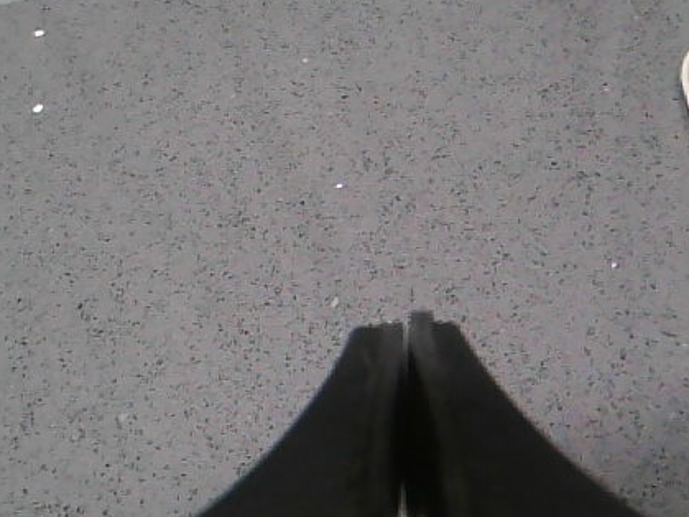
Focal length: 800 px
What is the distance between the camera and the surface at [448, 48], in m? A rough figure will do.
0.49 m.
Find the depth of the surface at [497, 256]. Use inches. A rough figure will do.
16 in.
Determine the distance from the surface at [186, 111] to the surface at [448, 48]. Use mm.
174 mm.
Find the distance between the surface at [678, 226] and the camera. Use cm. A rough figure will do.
39 cm.
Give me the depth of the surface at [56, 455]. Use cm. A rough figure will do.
43 cm.
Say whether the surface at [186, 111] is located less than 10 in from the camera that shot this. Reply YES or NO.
NO.
